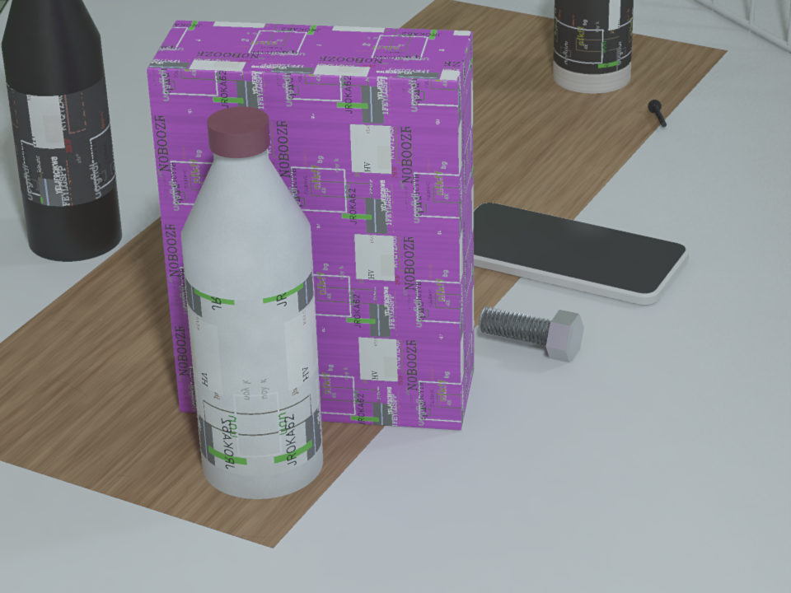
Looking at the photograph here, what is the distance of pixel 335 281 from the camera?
1.059m

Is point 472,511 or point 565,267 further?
point 565,267

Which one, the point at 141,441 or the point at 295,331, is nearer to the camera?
the point at 295,331

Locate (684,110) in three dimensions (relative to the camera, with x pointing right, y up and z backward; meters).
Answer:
(0.205, 0.132, -1.428)

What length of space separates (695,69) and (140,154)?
41.5cm

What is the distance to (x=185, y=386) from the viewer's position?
1.109m

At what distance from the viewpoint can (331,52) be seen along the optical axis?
102.1cm

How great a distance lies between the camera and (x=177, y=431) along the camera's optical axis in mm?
1103

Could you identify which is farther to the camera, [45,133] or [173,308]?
[45,133]

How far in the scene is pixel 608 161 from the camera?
4.473ft

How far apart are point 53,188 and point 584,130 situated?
38.4 centimetres

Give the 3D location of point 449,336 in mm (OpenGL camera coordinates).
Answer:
(29, -21, -1066)

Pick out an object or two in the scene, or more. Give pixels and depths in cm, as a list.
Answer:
- box (356,190): 102.8 cm
- bottle (252,318): 99.2 cm

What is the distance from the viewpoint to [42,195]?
1244mm

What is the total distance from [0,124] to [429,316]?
1.634 feet

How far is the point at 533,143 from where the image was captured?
1.389 m

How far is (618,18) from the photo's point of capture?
4.690 ft

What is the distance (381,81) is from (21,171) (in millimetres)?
342
